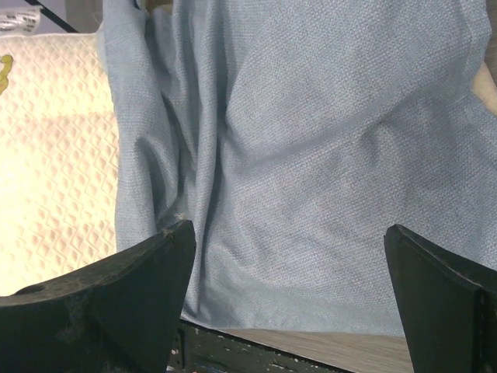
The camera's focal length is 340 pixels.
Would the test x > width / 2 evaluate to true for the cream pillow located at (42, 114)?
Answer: no
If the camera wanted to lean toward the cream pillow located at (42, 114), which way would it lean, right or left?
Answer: left
